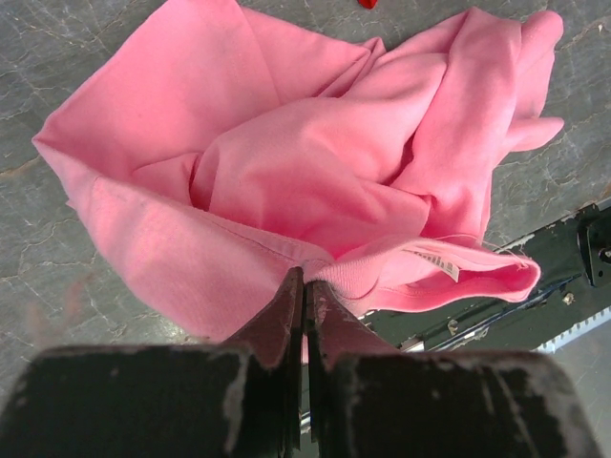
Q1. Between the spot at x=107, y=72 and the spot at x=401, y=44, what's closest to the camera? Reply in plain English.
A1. Comparing the spot at x=107, y=72 with the spot at x=401, y=44, the nearer to the camera is the spot at x=107, y=72.

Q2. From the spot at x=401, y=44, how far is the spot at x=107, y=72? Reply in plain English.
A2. The estimated distance from the spot at x=107, y=72 to the spot at x=401, y=44 is 18.5 cm.

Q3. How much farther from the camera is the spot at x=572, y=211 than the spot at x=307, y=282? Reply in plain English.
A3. The camera's distance to the spot at x=572, y=211 is greater than its distance to the spot at x=307, y=282 by 21.9 cm.

